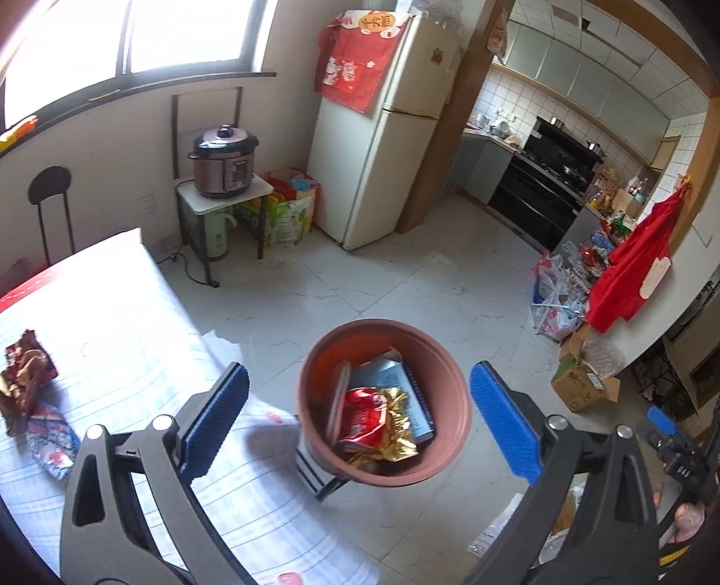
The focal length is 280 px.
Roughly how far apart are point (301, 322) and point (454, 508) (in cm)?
107.4

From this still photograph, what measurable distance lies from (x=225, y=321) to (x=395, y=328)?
0.972 metres

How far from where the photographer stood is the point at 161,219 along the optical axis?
1.174 metres

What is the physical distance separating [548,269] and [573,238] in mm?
778

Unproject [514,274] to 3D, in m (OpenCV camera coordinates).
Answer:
(1.308, -0.123, 2.098)

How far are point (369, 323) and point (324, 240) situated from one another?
53.05 inches

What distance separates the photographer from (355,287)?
1507 millimetres

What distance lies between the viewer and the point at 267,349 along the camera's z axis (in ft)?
3.679

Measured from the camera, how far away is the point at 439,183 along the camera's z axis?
6.180 feet

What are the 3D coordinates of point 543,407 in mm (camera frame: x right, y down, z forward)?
(1064, 688, 1248)

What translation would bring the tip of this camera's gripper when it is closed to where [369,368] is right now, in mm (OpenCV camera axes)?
(16, 104, 342)

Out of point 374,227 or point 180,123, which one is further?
point 374,227

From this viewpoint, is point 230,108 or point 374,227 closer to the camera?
point 230,108

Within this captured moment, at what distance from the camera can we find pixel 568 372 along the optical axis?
4.137ft

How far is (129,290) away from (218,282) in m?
1.025

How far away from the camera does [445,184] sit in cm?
249.5

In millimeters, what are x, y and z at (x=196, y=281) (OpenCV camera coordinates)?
(-835, -37, 1241)

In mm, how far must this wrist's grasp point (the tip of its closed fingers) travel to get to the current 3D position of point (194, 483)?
234

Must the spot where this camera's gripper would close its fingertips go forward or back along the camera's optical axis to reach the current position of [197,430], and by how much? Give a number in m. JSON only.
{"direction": "back", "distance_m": 0.067}

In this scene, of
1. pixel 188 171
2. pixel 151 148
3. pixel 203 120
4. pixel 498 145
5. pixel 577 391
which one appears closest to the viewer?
pixel 151 148

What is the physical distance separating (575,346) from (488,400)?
177.1 centimetres

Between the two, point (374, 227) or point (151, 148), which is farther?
point (374, 227)

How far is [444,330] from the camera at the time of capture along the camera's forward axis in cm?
146.1

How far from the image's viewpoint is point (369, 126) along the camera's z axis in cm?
117.1

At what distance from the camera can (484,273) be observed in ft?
6.458

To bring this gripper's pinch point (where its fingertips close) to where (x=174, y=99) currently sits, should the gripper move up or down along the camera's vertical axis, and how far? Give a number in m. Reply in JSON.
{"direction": "up", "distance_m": 0.881}

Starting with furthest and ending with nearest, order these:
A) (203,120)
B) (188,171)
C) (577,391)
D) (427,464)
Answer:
(577,391) > (188,171) > (203,120) > (427,464)
